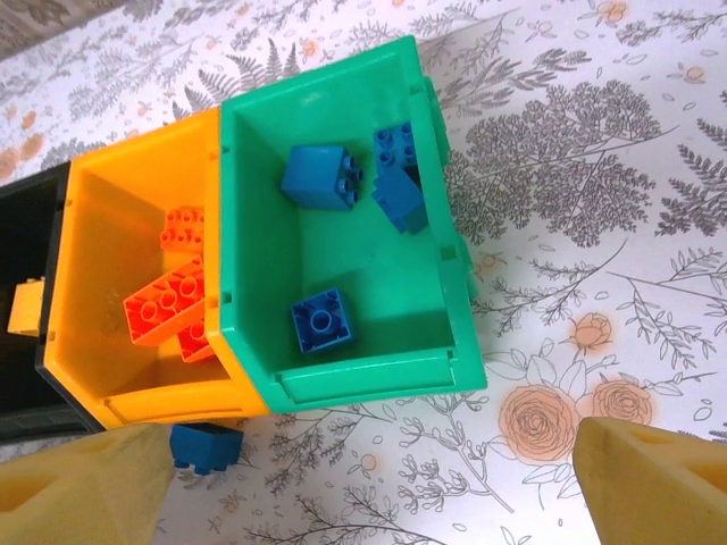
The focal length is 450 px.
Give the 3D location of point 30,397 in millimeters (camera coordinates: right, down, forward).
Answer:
(-266, 100, 347)

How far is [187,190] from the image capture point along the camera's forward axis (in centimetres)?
32.9

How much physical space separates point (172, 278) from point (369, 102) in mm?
166

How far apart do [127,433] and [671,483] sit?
0.09 m

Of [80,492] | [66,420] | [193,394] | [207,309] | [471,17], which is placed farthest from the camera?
[471,17]

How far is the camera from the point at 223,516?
0.911 ft

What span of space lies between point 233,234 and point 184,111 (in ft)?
0.72

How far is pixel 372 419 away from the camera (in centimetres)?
26.2

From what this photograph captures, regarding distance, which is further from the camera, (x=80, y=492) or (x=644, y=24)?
(x=644, y=24)

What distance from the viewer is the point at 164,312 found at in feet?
0.93

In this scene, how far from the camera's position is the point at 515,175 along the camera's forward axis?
10.73 inches

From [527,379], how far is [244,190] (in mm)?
188

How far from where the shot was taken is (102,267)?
29.2 cm

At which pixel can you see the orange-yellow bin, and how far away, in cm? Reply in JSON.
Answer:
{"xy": [114, 216], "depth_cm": 30.9}

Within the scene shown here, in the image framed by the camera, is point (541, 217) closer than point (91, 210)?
Yes

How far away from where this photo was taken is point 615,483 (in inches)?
3.15

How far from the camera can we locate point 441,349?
0.22 m

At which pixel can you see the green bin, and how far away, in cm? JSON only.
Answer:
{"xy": [364, 379], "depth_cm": 22.8}

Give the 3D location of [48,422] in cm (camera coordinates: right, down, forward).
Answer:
(-21.4, 10.1, 29.5)
